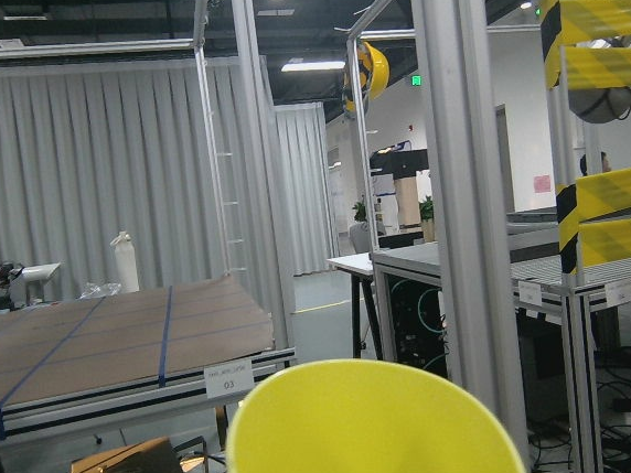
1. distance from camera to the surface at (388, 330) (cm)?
Approx. 223.8 centimetres.
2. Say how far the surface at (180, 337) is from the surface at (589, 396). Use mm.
Approx. 893 millimetres.
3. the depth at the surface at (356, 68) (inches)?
Approx. 87.2 inches.
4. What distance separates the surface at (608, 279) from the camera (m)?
Approx. 1.135 metres.
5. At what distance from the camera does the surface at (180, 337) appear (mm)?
Approx. 1127 millimetres.
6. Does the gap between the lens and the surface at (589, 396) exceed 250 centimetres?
No.
